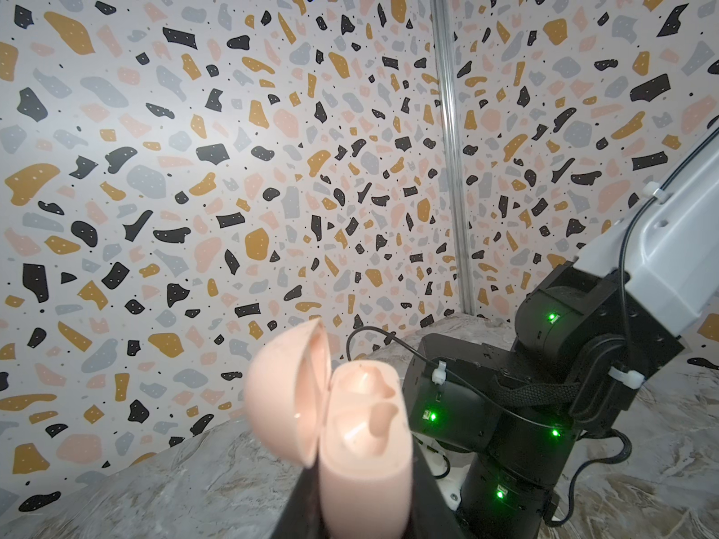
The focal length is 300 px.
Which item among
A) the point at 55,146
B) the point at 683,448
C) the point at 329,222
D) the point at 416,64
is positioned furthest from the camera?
the point at 416,64

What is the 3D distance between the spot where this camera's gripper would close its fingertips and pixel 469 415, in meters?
0.141

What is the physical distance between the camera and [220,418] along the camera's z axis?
2.127ft

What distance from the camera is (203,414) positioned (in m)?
0.631

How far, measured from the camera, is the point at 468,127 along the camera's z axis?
35.47 inches

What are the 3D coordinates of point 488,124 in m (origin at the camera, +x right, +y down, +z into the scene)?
(0.359, -0.373, 0.851)

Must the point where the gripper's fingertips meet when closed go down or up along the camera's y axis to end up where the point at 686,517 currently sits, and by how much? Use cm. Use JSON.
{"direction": "down", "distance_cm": 19.2}

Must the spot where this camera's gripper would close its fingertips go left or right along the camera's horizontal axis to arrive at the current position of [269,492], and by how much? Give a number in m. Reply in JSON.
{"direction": "left", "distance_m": 0.133}

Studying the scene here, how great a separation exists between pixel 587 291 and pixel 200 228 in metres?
0.627

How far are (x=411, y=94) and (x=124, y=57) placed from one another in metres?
0.643

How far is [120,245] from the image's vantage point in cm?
54.3

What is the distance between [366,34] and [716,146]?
2.575 feet

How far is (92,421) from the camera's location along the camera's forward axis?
535 millimetres

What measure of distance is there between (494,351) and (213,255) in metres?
0.570

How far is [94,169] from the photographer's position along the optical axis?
0.516 meters

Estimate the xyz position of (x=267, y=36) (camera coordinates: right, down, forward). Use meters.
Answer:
(-0.192, -0.451, 0.656)

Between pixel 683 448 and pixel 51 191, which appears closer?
pixel 683 448

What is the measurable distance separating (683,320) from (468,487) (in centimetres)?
18.5

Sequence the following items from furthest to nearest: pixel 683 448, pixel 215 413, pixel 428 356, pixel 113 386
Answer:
pixel 215 413 > pixel 113 386 > pixel 683 448 > pixel 428 356

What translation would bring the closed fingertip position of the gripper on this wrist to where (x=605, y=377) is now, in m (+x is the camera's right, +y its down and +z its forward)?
(0.148, 0.005, 0.086)

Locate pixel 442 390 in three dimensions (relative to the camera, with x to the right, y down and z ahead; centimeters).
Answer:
(5.8, 7.9, 20.4)

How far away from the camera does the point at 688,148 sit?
1.813ft

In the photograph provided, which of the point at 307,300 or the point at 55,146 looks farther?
the point at 307,300

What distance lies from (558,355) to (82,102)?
71.9 cm

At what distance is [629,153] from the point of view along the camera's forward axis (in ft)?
2.045

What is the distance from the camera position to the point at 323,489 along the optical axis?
0.061 meters

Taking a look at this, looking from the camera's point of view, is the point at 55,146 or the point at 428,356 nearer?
the point at 428,356
